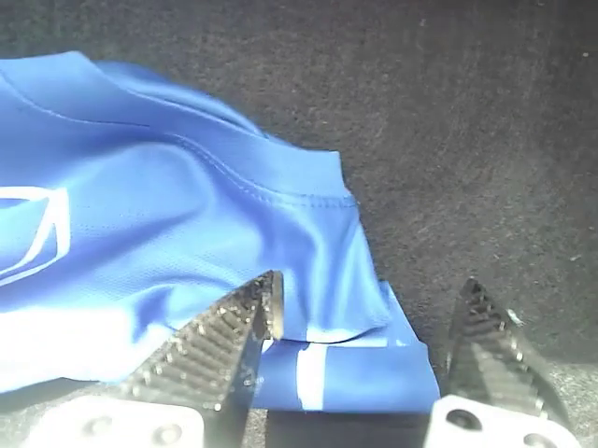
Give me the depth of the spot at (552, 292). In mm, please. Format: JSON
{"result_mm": 184}
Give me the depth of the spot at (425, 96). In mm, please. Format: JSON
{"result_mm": 177}
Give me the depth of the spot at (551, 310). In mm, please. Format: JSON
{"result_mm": 184}
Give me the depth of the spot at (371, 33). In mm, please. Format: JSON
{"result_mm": 175}
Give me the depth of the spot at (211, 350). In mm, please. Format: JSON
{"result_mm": 98}
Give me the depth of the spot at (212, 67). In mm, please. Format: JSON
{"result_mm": 179}
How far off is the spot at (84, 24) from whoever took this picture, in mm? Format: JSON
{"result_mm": 180}
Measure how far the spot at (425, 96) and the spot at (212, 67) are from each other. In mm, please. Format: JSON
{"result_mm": 90}
